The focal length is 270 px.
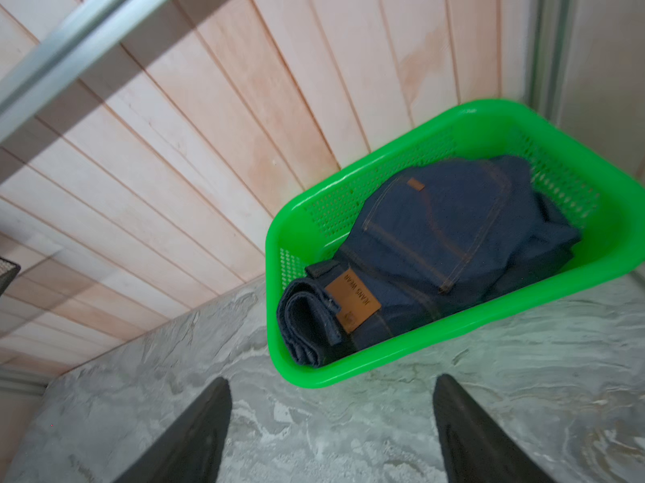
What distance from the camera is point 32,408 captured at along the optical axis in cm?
66.7

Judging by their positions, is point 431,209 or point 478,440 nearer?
point 478,440

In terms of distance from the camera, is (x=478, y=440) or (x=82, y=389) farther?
(x=82, y=389)

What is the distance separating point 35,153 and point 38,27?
0.148 metres

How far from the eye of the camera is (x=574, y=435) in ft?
0.757

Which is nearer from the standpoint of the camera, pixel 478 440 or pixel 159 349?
pixel 478 440

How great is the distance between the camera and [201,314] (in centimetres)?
54.9

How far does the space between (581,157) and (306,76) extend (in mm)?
300

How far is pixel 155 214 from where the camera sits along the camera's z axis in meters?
0.432

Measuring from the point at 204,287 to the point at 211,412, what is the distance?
0.531 meters

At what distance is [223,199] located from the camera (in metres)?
0.430

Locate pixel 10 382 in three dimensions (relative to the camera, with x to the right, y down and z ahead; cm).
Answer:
(-73.5, 31.4, 66.5)

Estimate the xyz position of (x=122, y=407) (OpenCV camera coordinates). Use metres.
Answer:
(-0.369, 0.289, 0.519)

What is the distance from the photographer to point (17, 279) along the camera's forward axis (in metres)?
0.487

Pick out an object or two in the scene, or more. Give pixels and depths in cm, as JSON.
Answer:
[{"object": "green basket", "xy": [639, 218], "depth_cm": 20.9}]

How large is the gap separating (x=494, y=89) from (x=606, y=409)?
359 millimetres

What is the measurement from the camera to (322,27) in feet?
0.958

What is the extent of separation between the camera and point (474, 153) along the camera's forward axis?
38.8cm
